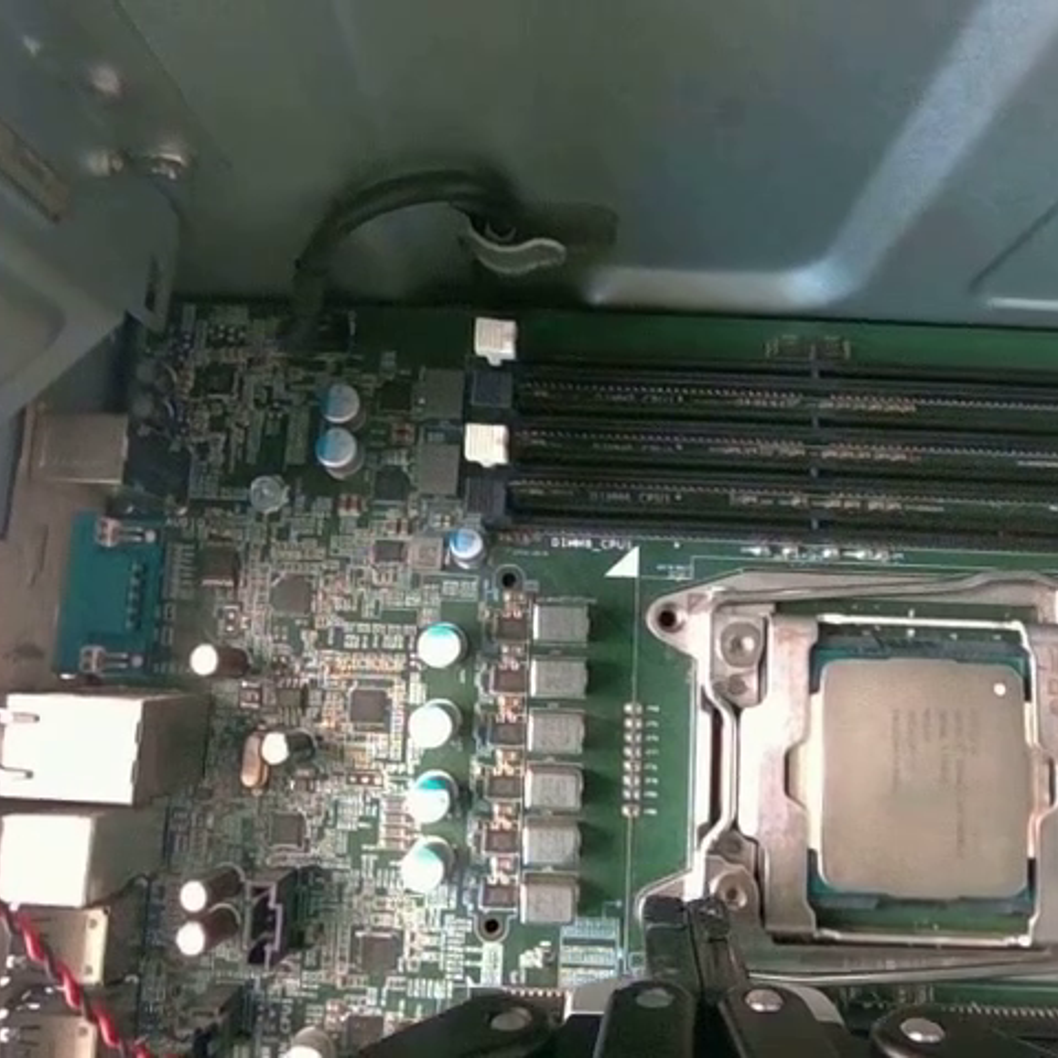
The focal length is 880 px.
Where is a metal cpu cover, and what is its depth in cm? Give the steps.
Position in the image: (904, 759)
Edge pixels: (908, 577), (912, 980)
Size in pixels = √((912 − 908)² + (980 − 577)²) = 403 px
Physical size ≈ 7.5 cm
Distance from the camera = focal length × physical size / size in pixels = 880 × 7.5 / 403 = 16.4 cm
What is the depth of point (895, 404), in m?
0.177
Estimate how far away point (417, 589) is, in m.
0.175
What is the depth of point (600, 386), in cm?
17.8
